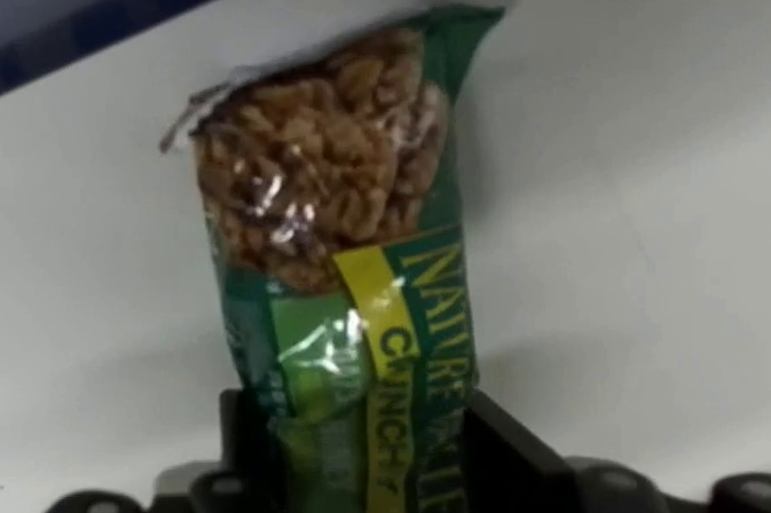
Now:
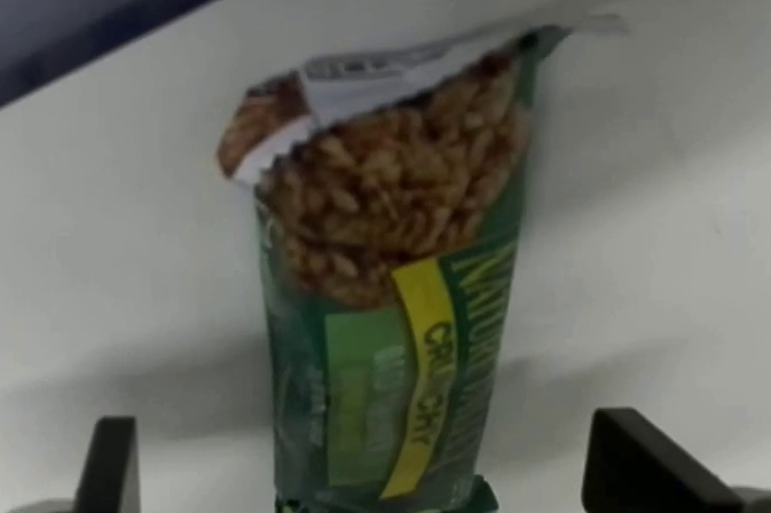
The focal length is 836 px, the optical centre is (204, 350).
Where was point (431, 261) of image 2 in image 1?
[375, 250]
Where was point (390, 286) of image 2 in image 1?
[333, 272]
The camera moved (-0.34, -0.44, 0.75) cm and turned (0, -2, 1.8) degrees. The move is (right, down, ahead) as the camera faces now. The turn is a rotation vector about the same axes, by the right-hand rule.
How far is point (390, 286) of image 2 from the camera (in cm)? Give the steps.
Match in image 1: (333, 272)
Lens distortion: small
Without the rotation = (333, 272) rotated by (0, 2, -1.8) degrees = (361, 267)
Parallax in x = 361 − 390 = -29 px
Pixels from centre = 361 − 204 = 157 px
Depth = (focal length × move right − pixels from centre × move ahead) / parallax = (836 × (-0.34) − 157 × 0.75) / (-29) = (-284.24 − 117.75) / (-29) = -401.99 / (-29) = 13.9 cm
